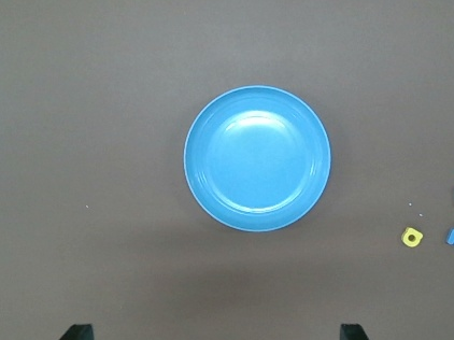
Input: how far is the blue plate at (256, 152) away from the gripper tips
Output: ~16.7 inches
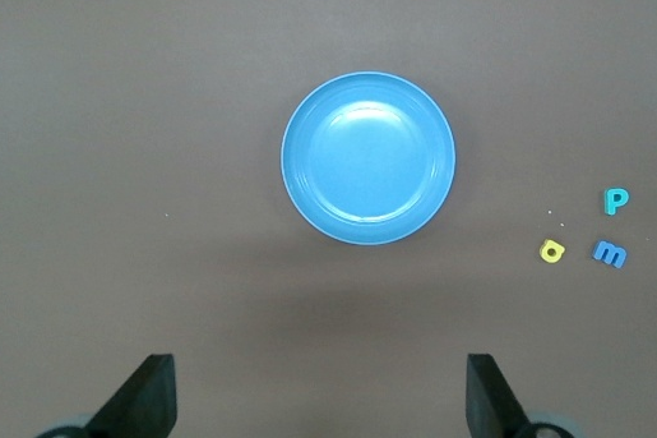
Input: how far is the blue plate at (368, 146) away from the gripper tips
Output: ~16.8 inches
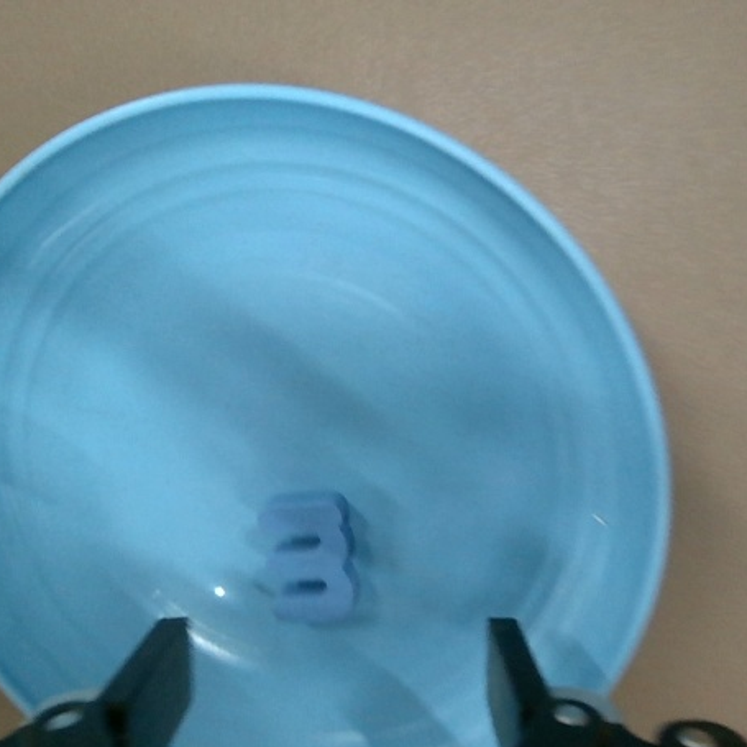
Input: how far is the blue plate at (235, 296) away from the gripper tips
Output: ~3.7 inches
